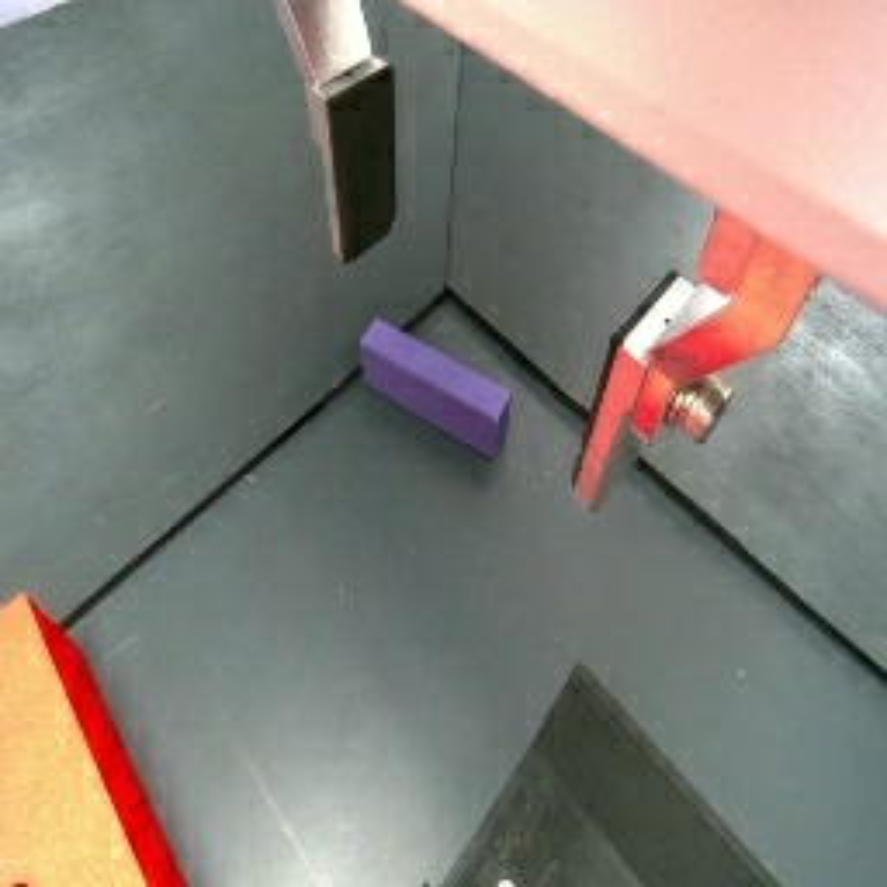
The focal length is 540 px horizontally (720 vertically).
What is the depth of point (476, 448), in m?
0.346
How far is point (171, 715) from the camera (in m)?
0.275
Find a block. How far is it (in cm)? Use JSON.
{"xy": [455, 400], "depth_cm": 33.3}
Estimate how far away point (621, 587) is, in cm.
30.7
